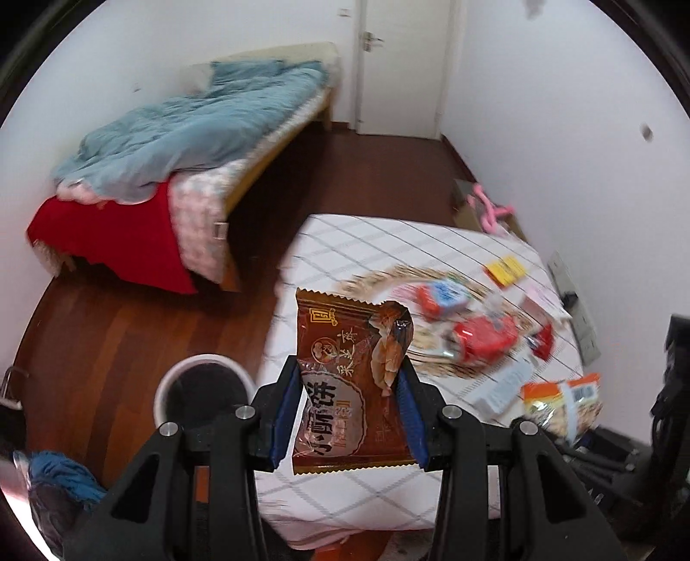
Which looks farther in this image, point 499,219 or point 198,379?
point 499,219

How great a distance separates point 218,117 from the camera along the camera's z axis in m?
0.63

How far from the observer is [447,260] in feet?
1.66

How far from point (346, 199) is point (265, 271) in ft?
2.16

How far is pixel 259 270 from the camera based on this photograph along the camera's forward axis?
3.469 feet

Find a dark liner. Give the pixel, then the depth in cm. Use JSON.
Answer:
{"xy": [203, 389], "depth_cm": 58.5}

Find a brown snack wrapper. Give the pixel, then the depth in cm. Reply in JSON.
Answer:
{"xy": [345, 380], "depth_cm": 10.5}

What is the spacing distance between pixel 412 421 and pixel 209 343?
924mm

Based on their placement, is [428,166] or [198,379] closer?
[198,379]

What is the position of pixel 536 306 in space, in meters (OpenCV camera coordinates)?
(0.352, 0.026, 0.403)

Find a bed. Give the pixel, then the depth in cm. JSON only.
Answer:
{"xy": [194, 143], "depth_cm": 57.1}

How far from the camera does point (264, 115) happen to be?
2.667 ft

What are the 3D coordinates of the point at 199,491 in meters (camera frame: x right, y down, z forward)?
(-0.436, 0.588, 0.523)

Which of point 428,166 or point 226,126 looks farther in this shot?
point 428,166

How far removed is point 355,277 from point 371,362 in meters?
0.36

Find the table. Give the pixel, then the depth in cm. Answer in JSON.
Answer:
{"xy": [345, 242], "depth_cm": 52.6}

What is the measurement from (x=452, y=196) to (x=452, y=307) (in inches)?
53.86

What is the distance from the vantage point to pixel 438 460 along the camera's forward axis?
60 millimetres

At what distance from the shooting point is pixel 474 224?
3.408 feet

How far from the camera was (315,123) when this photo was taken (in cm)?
221.8

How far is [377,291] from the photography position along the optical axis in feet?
1.48
